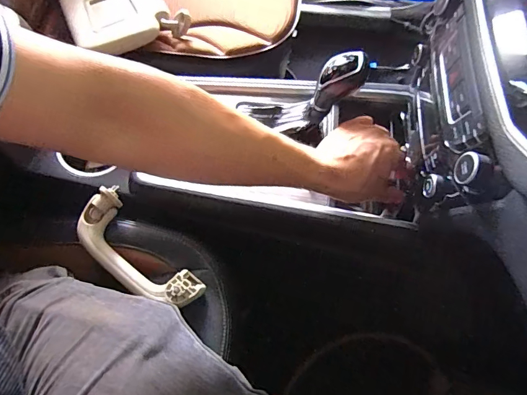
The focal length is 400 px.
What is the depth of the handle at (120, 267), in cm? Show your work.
Opposite edges: (88, 200), (183, 307)
Real span ~ 17.9 cm
Span in pixels = sqrt((183 - 88)**2 + (307 - 200)**2) = 143 px
Depth = focal length * real span / span in pixels = 400 * 17.9 / 143 = 50.1 cm
